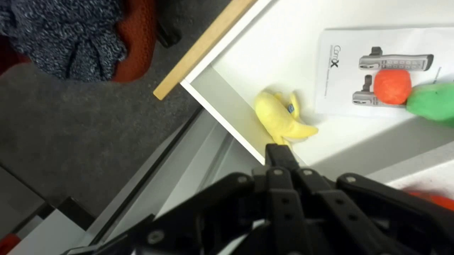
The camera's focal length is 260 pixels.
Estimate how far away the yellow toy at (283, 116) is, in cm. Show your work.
True size ≈ 12.0 cm
Edge pixels: (267, 88), (298, 141)
Size in pixels = √((298 - 267)² + (141 - 88)²) = 61 px
Depth = focal length · true size / size in pixels = 260 · 12.0 / 61 = 51.1 cm
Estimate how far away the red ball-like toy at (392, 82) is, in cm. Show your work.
True size ≈ 5.3 cm
Edge pixels: (392, 69), (392, 105)
Size in pixels = 105 - 69 = 36 px
Depth = focal length · true size / size in pixels = 260 · 5.3 / 36 = 38.3 cm
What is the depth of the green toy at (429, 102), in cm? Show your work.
True size ≈ 5.4 cm
Edge pixels: (429, 83), (429, 119)
Size in pixels = 119 - 83 = 36 px
Depth = focal length · true size / size in pixels = 260 · 5.4 / 36 = 39.0 cm
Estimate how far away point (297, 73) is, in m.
0.476
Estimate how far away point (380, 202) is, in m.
0.106
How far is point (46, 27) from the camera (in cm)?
75.2
